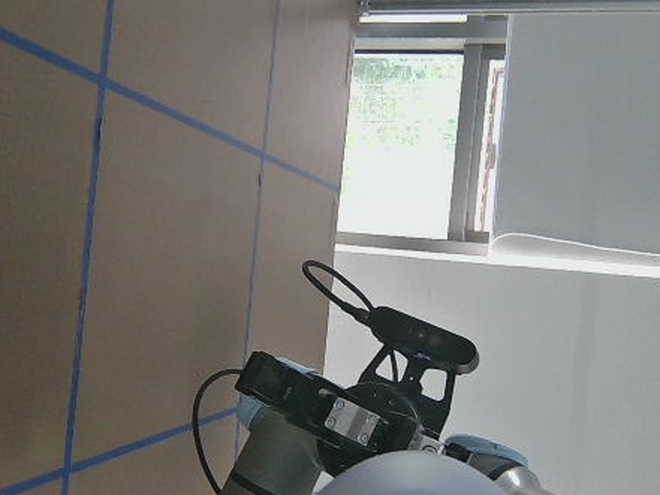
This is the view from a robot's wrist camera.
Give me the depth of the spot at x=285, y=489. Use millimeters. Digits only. 543
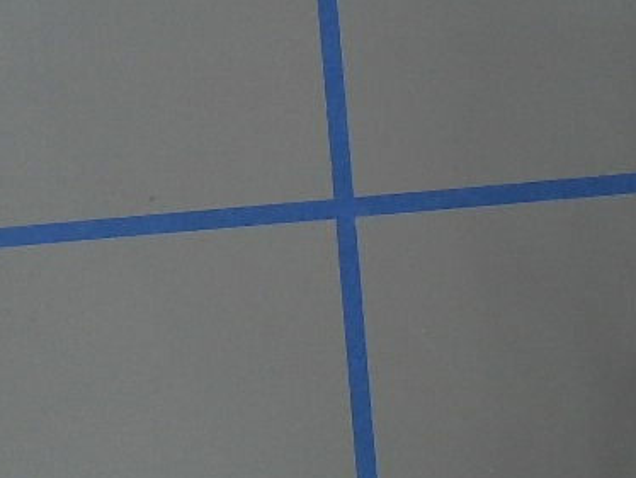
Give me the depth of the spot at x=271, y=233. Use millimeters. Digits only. 402
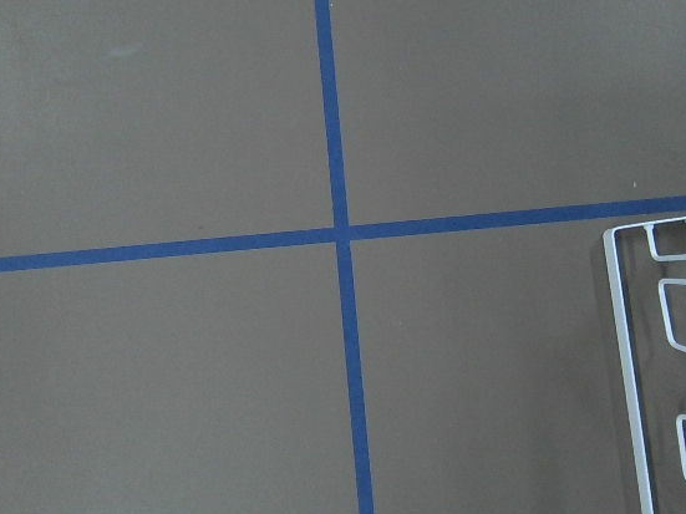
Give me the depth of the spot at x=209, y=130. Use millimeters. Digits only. 408
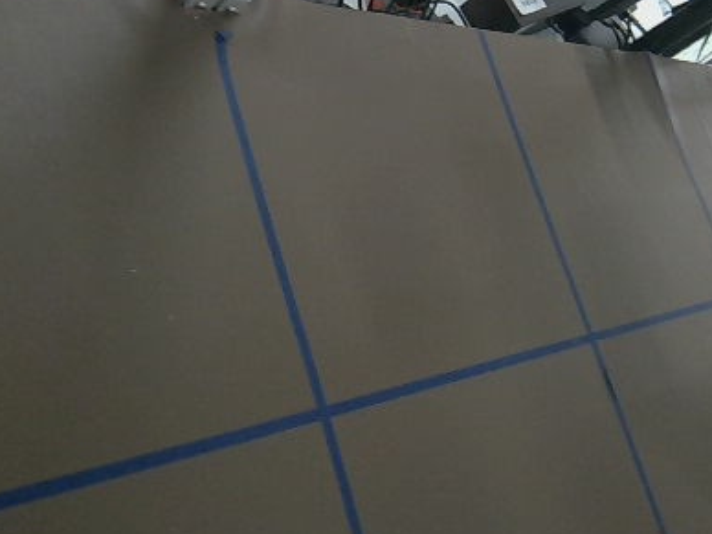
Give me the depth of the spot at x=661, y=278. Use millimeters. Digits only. 1092
